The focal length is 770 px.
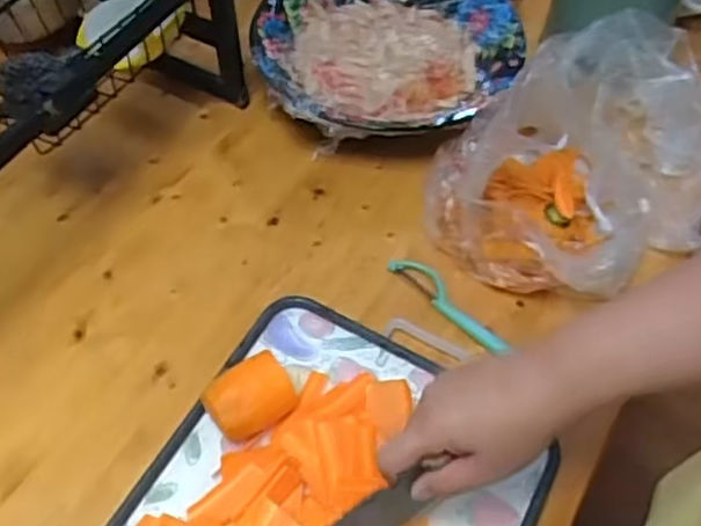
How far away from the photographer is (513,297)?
0.76m

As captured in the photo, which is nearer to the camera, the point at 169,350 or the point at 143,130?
the point at 169,350

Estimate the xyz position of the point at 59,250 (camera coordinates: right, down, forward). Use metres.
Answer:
(-0.298, -0.013, 0.781)

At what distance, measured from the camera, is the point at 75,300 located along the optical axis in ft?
2.45

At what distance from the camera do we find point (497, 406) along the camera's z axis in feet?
1.66

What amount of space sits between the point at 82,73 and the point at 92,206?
172 millimetres

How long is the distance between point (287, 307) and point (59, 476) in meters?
0.24

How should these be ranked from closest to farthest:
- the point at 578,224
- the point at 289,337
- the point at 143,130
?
the point at 289,337, the point at 578,224, the point at 143,130

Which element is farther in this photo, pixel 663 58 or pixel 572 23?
pixel 572 23

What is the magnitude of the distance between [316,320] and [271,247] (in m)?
0.10

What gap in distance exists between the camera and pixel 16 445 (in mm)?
672

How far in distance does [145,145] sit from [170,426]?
34.0cm

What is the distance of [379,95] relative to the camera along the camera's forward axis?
32.47 inches

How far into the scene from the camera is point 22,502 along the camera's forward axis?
65.0cm

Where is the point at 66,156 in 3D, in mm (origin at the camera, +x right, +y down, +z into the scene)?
(-316, -118, 846)

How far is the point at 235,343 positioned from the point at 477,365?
28.3 cm

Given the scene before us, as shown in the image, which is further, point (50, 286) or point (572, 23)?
point (572, 23)

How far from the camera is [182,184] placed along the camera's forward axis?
2.727ft

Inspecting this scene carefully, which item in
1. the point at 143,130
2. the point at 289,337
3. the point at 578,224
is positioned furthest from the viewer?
the point at 143,130

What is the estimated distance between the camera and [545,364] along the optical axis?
20.10 inches

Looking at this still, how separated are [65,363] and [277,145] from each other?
32.9 cm

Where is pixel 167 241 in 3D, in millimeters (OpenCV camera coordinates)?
(-188, -23, 789)

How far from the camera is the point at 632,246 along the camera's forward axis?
0.69m
